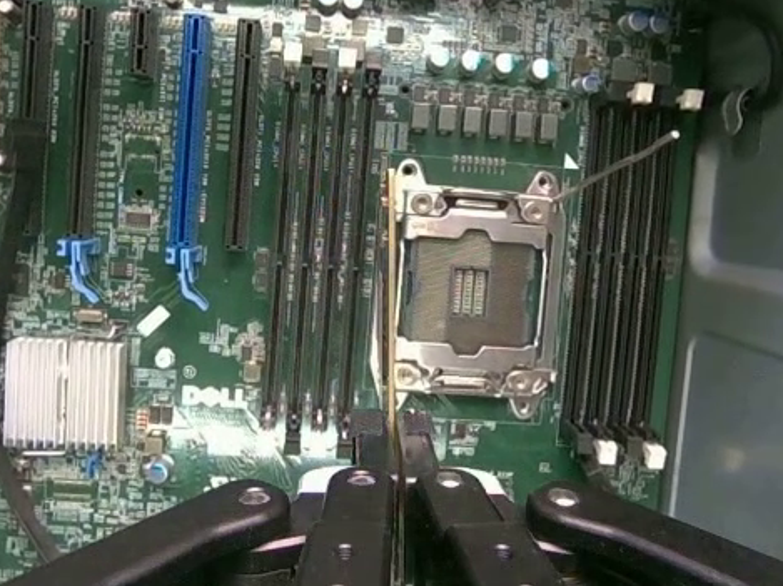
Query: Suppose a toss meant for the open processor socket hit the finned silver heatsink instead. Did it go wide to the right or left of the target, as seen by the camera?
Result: left
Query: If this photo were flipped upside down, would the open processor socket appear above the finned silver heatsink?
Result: no
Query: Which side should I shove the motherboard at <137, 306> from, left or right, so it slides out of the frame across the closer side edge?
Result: right
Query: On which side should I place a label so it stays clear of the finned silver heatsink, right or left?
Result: right
